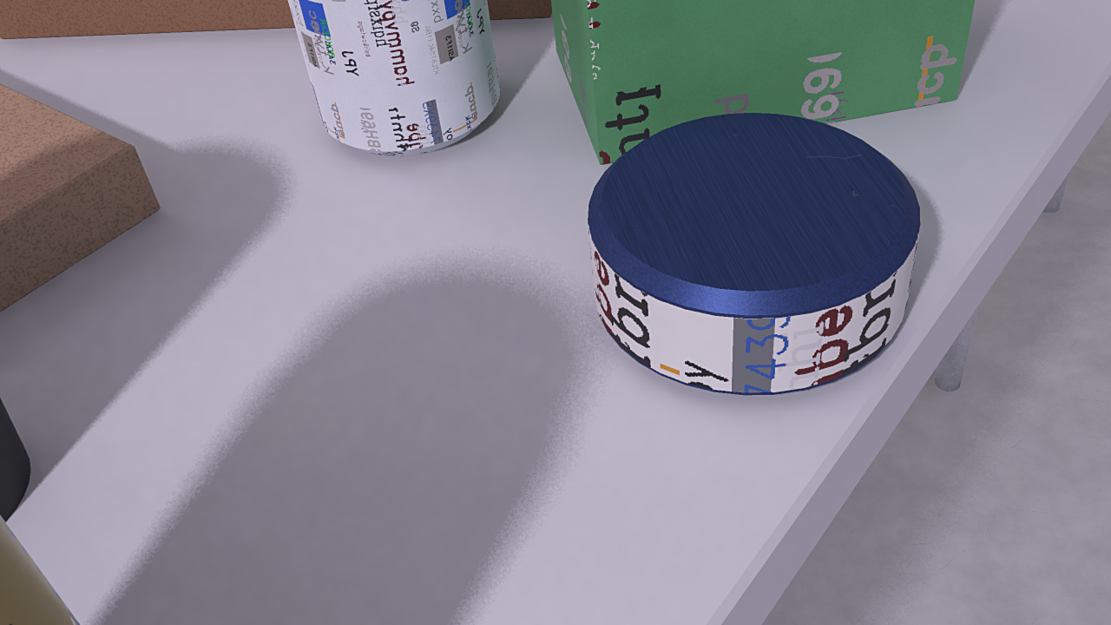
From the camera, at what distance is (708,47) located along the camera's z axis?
0.327 m

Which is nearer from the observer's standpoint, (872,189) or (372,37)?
(872,189)

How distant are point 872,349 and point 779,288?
1.47 inches

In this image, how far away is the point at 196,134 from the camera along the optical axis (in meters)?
0.389

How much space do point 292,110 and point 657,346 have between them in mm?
199

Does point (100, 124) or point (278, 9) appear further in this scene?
point (278, 9)

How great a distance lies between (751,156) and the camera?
28.5cm

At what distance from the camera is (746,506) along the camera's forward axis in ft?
0.798

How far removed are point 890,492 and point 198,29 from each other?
2.908 ft

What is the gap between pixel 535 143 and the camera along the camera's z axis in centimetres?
36.3

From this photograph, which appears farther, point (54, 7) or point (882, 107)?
point (54, 7)

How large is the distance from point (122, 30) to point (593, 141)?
23.1 centimetres

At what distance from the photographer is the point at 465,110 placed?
0.357 m

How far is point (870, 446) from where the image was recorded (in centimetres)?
27.6

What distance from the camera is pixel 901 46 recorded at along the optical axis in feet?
1.115

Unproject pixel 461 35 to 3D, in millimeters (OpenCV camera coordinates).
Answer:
(-30, -89, 341)

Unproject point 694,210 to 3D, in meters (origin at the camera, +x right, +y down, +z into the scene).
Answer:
(0.036, -0.026, 0.270)
